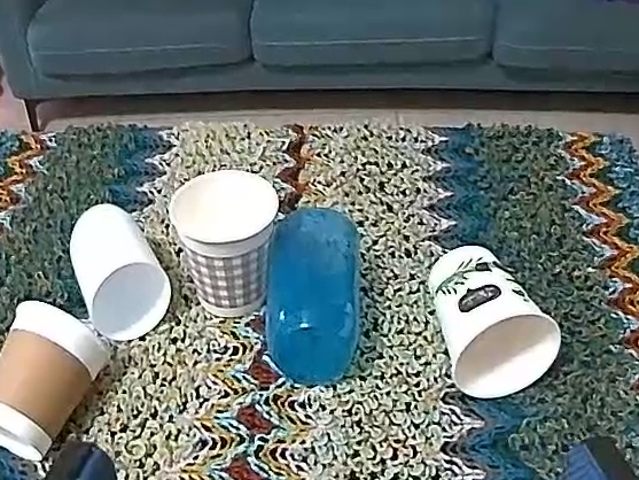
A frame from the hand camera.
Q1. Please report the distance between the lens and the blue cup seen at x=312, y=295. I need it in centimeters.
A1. 42.9 centimeters

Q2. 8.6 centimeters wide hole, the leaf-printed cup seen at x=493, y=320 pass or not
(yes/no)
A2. yes

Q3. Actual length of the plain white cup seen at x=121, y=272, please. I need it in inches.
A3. 3.9 inches

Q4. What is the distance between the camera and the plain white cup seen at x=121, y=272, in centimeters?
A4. 44.5 centimeters

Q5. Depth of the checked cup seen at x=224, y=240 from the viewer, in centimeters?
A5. 43.6 centimeters

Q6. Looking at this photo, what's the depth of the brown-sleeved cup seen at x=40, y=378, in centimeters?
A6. 39.5 centimeters

